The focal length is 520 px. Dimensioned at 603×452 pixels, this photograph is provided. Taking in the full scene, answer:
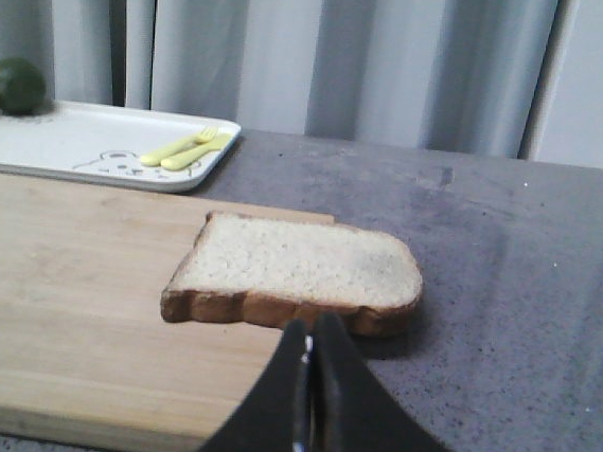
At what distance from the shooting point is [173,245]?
35.0cm

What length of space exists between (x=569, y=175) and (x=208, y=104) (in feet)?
1.684

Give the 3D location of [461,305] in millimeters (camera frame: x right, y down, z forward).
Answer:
(105, 52, 342)

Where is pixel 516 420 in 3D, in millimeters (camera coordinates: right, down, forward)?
(101, 92, 249)

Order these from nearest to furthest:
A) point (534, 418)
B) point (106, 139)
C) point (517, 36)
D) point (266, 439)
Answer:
point (266, 439)
point (534, 418)
point (106, 139)
point (517, 36)

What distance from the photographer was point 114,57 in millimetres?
756

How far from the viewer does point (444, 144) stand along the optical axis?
781 millimetres

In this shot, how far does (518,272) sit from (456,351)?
0.439 feet

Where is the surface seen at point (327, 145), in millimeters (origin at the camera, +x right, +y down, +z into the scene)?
(36, -109, 705)

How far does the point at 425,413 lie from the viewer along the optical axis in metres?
0.248

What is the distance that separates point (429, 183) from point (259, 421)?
543mm

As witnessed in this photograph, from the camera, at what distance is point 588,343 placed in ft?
1.035

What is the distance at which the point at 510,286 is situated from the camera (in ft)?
1.225

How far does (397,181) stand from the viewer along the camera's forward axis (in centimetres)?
58.8

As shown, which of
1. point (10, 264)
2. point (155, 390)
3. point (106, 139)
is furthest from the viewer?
point (106, 139)

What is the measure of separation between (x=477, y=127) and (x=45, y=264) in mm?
635

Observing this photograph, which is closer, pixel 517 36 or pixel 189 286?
pixel 189 286

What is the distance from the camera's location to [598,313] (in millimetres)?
350

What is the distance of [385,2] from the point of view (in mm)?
706

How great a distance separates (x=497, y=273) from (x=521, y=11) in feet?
1.493

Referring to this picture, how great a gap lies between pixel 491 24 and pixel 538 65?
8.5cm

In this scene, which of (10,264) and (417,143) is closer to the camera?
(10,264)

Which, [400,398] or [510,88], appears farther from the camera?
[510,88]
